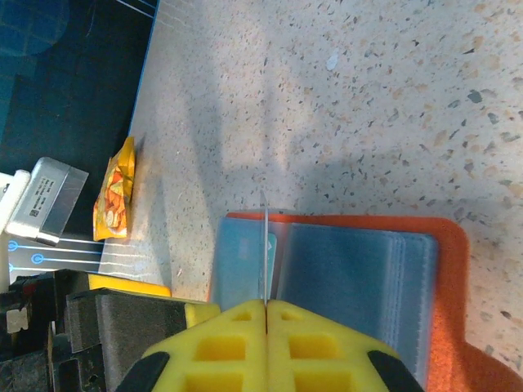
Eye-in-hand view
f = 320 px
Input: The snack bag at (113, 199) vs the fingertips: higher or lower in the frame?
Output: Higher
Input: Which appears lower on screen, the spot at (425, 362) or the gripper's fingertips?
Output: The spot at (425, 362)
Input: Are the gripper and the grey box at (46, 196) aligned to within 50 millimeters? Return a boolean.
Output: False
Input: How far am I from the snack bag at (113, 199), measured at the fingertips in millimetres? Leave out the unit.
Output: 367
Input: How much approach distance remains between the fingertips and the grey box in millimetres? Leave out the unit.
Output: 78
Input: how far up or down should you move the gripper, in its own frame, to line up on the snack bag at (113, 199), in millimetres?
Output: 107 down
